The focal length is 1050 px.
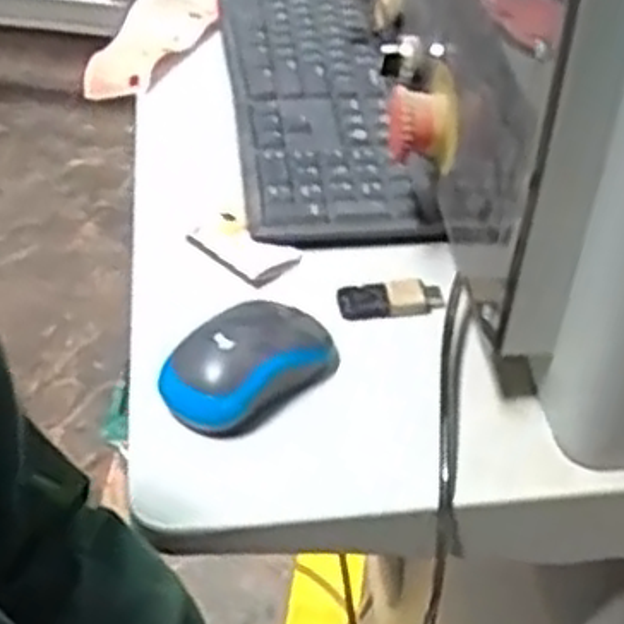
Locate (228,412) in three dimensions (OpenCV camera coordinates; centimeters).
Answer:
(-4.0, 4.9, 51.7)

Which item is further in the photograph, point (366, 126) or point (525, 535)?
point (366, 126)

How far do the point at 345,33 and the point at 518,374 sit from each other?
1.129 ft

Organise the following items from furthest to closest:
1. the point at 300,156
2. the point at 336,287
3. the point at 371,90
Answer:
the point at 371,90 > the point at 300,156 > the point at 336,287

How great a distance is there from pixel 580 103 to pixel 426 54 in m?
0.119

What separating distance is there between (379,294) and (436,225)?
65mm

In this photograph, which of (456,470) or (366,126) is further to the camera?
(366,126)

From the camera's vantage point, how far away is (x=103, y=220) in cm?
207.8

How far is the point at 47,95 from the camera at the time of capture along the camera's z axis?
7.665 feet

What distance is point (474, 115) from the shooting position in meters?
0.566

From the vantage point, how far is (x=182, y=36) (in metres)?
0.793

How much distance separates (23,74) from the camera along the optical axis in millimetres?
2376

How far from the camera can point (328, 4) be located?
0.804 meters

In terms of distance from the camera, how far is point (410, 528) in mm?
498

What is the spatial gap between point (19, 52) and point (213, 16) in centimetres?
168.4

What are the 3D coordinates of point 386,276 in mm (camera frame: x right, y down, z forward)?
(44, -21, 608)

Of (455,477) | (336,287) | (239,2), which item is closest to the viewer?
(455,477)

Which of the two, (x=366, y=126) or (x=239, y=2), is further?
(x=239, y=2)

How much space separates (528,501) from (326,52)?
39.1 cm

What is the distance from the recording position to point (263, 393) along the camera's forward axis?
538 mm

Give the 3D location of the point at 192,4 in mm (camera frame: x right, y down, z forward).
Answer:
(-92, -240, 826)

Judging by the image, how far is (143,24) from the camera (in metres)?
0.805

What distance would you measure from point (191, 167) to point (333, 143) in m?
0.093
